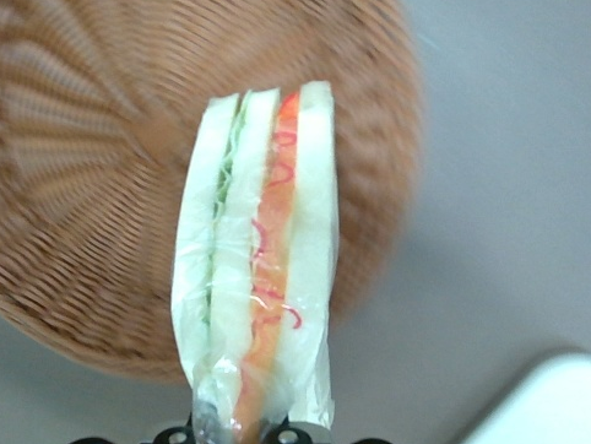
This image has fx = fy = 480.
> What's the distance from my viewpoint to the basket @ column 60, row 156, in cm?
around 30.4 centimetres
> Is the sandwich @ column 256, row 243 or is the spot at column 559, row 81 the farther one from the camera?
the spot at column 559, row 81
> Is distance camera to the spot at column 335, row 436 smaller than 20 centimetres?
no
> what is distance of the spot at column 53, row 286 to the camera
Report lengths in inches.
around 12.0 inches
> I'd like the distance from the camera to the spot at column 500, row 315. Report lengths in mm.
around 316 millimetres
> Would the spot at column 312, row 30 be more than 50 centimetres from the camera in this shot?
no
